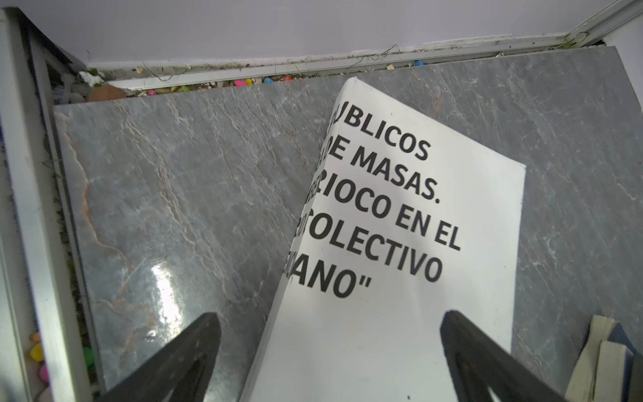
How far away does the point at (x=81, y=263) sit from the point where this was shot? Around 13.2 centimetres.
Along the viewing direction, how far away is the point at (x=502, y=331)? Close to 15.5 centimetres.
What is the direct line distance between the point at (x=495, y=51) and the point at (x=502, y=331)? Roughly 35.8 centimetres.
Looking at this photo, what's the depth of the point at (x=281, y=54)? Roughly 22.3 centimetres from the viewpoint.
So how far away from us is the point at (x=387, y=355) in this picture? Roughly 13.3 centimetres from the viewpoint.
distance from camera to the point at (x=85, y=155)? The camera is 14.1 centimetres from the point at (x=85, y=155).
